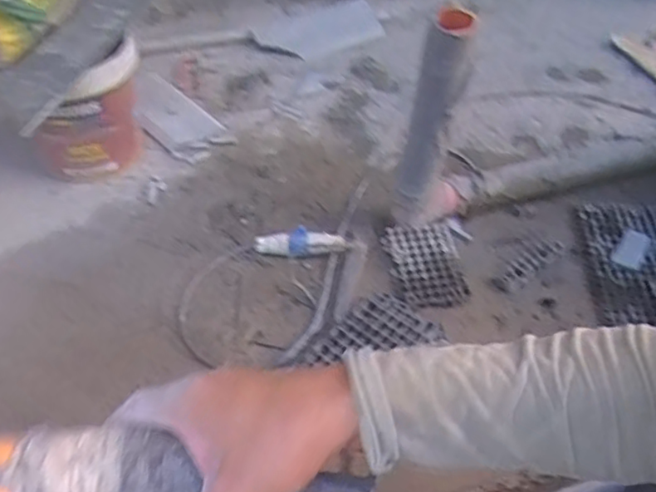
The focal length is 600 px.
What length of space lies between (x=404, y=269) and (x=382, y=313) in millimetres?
176

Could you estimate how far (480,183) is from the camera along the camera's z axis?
1.46 meters

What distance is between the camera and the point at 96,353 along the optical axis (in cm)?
116.6

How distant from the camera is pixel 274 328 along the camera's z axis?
1.28 m

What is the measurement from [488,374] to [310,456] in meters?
0.10

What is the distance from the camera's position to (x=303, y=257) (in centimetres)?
138.5

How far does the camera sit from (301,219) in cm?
148.2

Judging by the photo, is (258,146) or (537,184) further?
(258,146)

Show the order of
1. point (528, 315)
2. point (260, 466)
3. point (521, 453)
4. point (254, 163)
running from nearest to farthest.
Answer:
1. point (260, 466)
2. point (521, 453)
3. point (528, 315)
4. point (254, 163)

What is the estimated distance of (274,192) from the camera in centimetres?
155.5

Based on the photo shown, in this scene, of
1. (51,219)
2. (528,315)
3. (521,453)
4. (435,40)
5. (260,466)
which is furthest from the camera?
(51,219)

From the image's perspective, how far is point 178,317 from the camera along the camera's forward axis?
4.176 feet

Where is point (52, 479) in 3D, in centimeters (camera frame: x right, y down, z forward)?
(-14.7, 12.5, 32.2)

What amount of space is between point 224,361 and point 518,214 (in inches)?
31.16

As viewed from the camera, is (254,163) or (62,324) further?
(254,163)

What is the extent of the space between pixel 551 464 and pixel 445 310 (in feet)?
3.22

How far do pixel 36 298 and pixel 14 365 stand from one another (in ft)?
0.50

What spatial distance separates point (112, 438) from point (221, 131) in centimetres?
142.3

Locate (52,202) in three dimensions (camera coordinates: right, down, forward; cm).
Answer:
(-68.0, -10.8, 149.3)

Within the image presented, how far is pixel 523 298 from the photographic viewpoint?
1362mm

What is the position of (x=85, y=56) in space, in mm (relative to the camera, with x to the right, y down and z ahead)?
(-528, -411, 1316)

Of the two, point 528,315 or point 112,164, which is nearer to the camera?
point 528,315

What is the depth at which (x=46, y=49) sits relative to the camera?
51.02 inches
